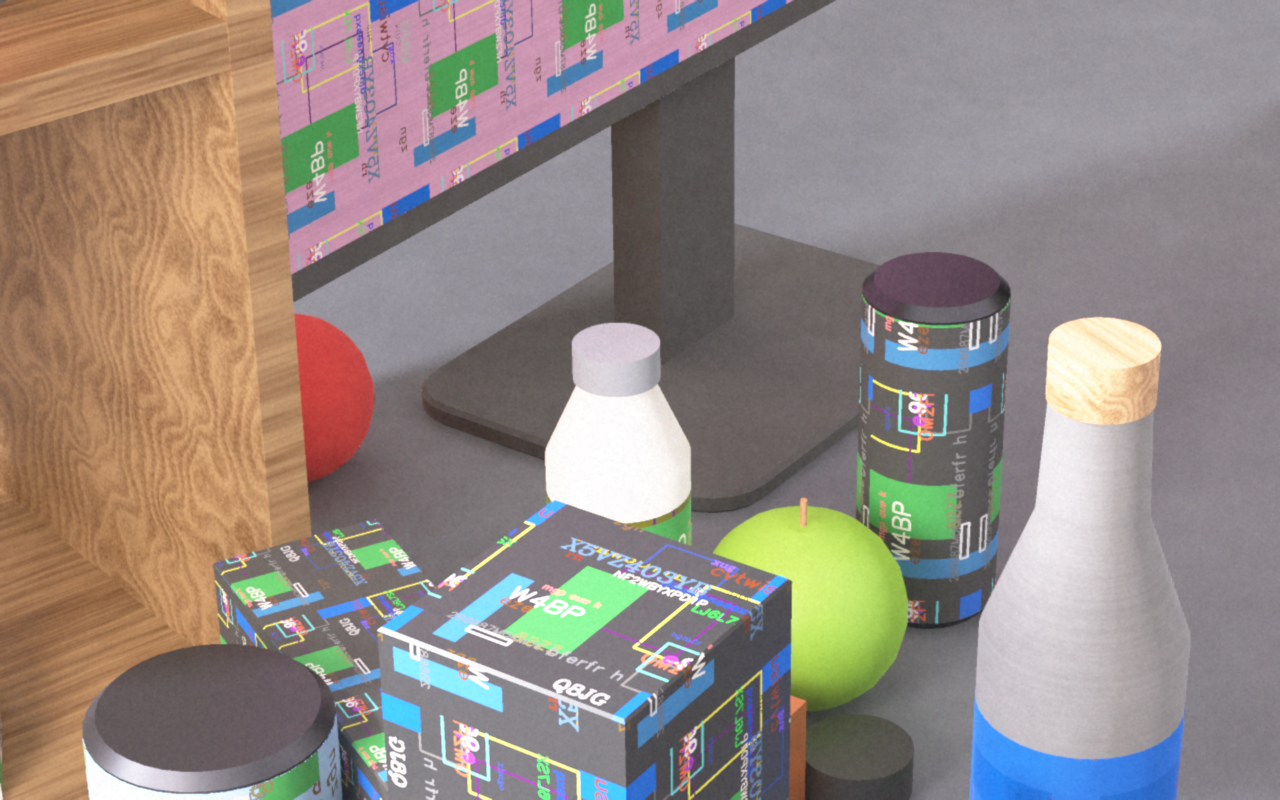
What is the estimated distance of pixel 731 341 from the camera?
1273mm

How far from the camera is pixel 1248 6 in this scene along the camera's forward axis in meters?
1.65

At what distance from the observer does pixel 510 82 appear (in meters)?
1.09

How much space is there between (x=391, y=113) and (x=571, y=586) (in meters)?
0.35

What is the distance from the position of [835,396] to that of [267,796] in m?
0.45

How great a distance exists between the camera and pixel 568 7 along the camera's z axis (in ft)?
3.64

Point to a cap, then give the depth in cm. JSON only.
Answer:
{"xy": [858, 759], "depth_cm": 98.8}

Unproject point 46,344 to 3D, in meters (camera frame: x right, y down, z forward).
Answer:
(-0.219, -0.020, 1.078)

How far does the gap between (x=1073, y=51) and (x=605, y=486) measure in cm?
68.2

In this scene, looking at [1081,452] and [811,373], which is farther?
[811,373]

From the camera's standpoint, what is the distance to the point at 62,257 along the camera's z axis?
1.04 m

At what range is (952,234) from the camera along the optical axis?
1.39 metres

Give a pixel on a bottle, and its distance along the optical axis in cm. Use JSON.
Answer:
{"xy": [1086, 597], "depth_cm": 80.5}

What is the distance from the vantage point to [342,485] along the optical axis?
1.19 meters

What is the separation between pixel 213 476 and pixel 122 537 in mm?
94

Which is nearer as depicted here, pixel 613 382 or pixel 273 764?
pixel 273 764

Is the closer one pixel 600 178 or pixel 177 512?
pixel 177 512

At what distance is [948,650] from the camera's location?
3.532 feet

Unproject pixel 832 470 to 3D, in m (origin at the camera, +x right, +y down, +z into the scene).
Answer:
(0.079, 0.029, 1.194)
